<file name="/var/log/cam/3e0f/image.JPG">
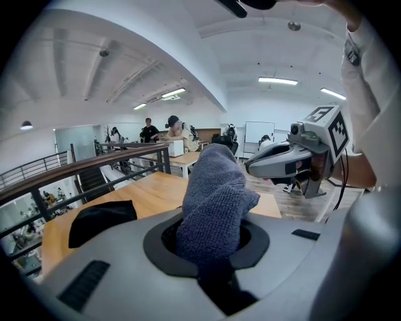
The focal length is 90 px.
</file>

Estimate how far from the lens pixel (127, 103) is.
It's 13.9 feet away.
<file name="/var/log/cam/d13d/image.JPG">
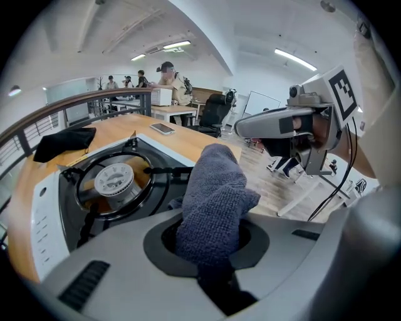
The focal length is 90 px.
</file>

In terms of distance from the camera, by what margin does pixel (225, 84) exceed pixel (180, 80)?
Roughly 5.9 feet farther from the camera.
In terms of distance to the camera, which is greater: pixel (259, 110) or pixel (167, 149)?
Pixel (259, 110) is the more distant one.
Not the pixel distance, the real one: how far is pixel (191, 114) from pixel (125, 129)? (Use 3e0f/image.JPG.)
I'd say 13.2 feet.
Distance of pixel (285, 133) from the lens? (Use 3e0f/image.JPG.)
It's about 9.4 feet away.
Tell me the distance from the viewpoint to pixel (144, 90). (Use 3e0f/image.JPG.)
11.4 feet or so.
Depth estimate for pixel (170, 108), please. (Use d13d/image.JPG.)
It's about 4.0 feet away.
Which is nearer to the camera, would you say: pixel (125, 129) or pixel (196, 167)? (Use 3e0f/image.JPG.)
Pixel (196, 167) is nearer.
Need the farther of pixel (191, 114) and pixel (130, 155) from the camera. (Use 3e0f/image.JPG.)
It's pixel (191, 114).
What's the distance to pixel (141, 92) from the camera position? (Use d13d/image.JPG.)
Around 2.5 feet.
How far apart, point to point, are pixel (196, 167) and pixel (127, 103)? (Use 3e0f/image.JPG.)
Best guess: 22.5 feet.
